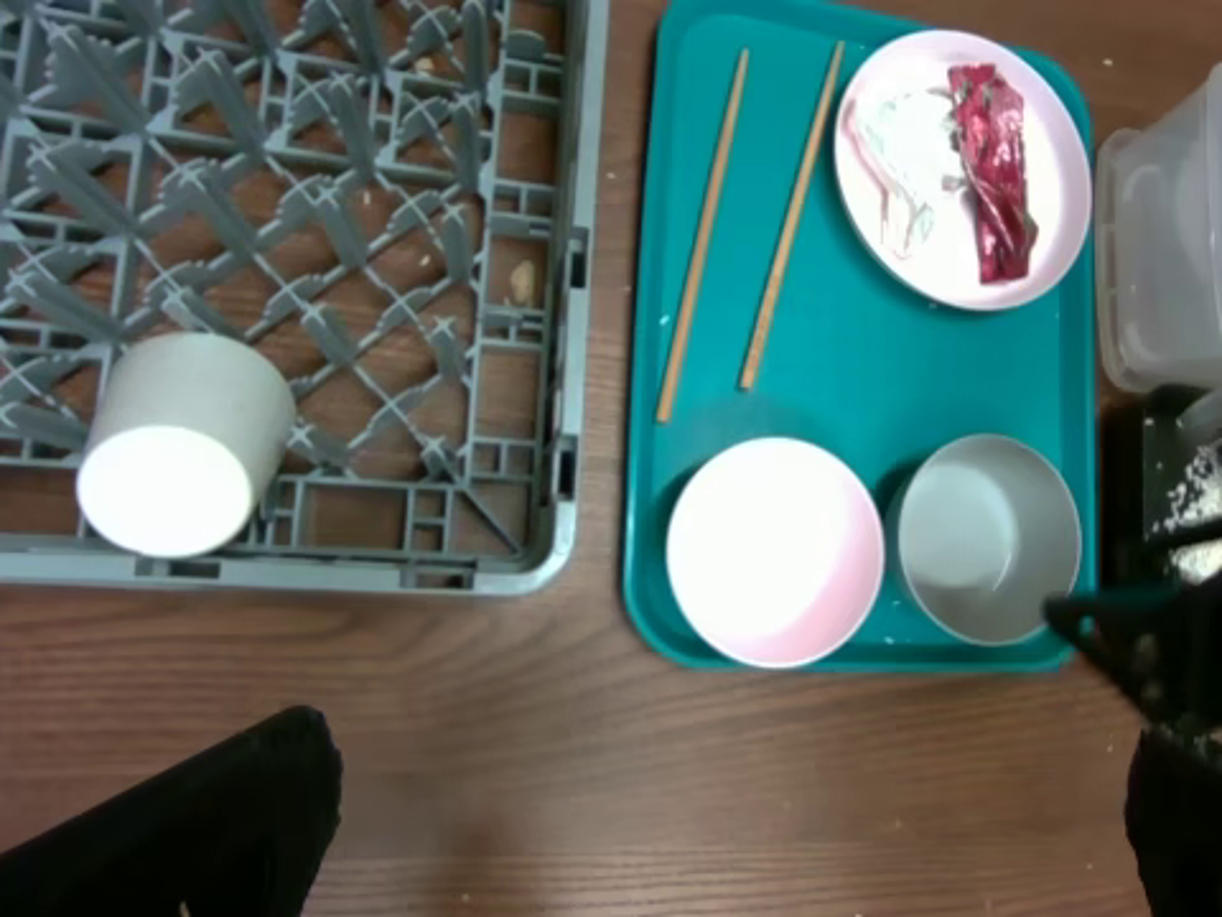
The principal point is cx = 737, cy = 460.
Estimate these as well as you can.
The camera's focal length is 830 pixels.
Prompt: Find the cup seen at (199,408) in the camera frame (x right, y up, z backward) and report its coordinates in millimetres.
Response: (-209, 20, -320)

